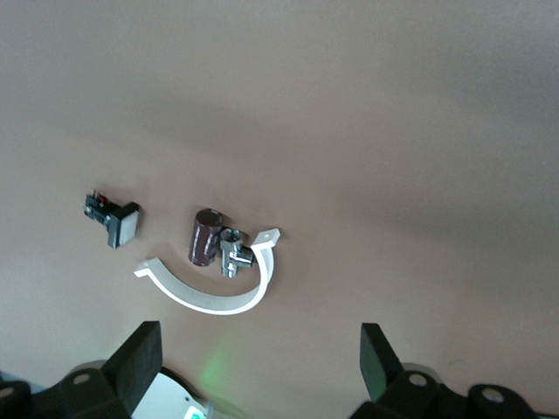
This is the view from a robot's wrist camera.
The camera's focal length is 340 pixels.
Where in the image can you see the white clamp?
(x=218, y=305)
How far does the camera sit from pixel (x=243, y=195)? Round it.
Approx. 0.35 metres
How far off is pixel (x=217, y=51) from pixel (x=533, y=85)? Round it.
Approx. 0.24 metres
